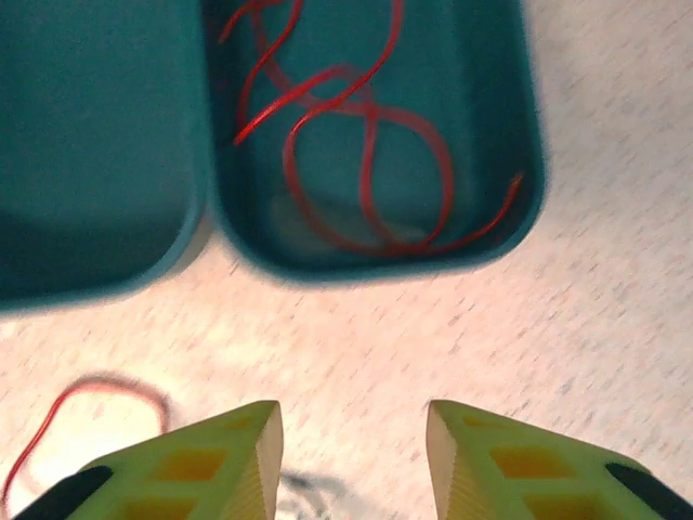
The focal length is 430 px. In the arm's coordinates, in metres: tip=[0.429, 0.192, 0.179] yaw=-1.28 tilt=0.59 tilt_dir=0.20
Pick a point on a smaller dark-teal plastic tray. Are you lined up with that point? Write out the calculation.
Smaller dark-teal plastic tray: pixel (458, 70)
Where the gripper would land: (336, 355)
Offset right in the image ≈ 0.078 m
Offset up in the image ≈ 0.176 m
Image right, in the arm's axes = (cos(yaw), sin(yaw)) = (cos(-1.28), sin(-1.28)) = (0.287, -0.958)
Image up, in the arm's axes = (-sin(yaw), cos(yaw)) = (0.958, 0.287)
Move = offset right * image right + offset up * image up = 0.078 * (0.287, -0.958) + 0.176 * (0.958, 0.287) = (0.191, -0.024) m
New position = tip + move = (0.429, 0.192) + (0.191, -0.024) = (0.620, 0.168) m
Length of the move = sqrt(0.191^2 + (-0.024)^2) = 0.193 m
Lined up (within 0.02 m)? 0.193 >= 0.02, so no
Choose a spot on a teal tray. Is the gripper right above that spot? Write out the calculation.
Teal tray: pixel (106, 151)
Where the gripper would land: (336, 355)
Offset right in the image ≈ -0.140 m
Offset up in the image ≈ 0.125 m
Image right, in the arm's axes = (cos(yaw), sin(yaw)) = (cos(-1.28), sin(-1.28)) = (0.287, -0.958)
Image up, in the arm's axes = (-sin(yaw), cos(yaw)) = (0.958, 0.287)
Move = offset right * image right + offset up * image up = -0.140 * (0.287, -0.958) + 0.125 * (0.958, 0.287) = (0.080, 0.170) m
New position = tip + move = (0.429, 0.192) + (0.080, 0.170) = (0.509, 0.362) m
Length of the move = sqrt(0.080^2 + 0.170^2) = 0.188 m
Lined up (within 0.02 m)? 0.188 >= 0.02, so no
